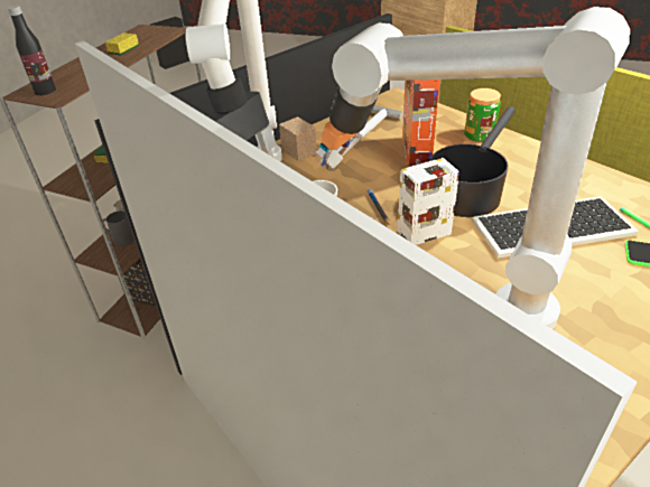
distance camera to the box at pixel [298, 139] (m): 1.5
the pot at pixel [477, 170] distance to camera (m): 1.4
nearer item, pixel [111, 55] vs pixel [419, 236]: pixel [419, 236]
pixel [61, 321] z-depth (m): 2.1
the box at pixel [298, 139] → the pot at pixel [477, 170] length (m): 0.5
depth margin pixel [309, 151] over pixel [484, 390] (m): 1.0
